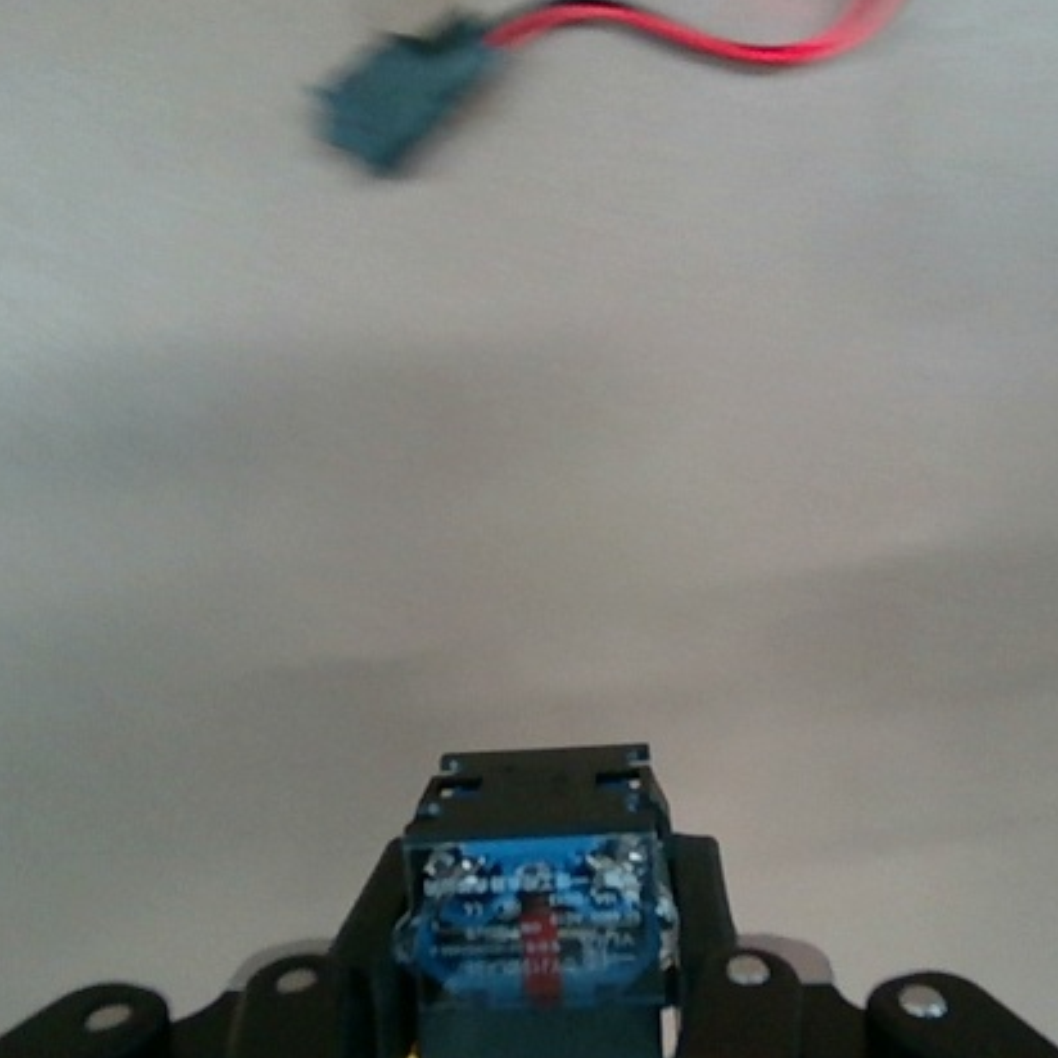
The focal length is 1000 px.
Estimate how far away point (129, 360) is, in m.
0.223
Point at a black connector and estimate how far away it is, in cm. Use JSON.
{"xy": [409, 83], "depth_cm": 19.6}
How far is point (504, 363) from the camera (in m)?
0.225
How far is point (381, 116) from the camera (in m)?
0.198
